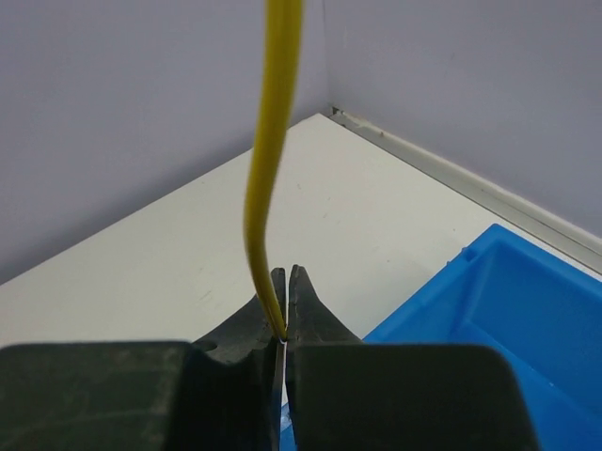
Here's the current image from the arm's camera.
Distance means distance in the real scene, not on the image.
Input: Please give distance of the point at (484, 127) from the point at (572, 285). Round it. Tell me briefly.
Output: Just about 0.25 m.
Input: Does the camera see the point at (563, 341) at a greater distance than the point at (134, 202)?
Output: No
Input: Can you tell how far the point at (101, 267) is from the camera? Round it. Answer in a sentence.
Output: It's roughly 0.43 m from the lens.
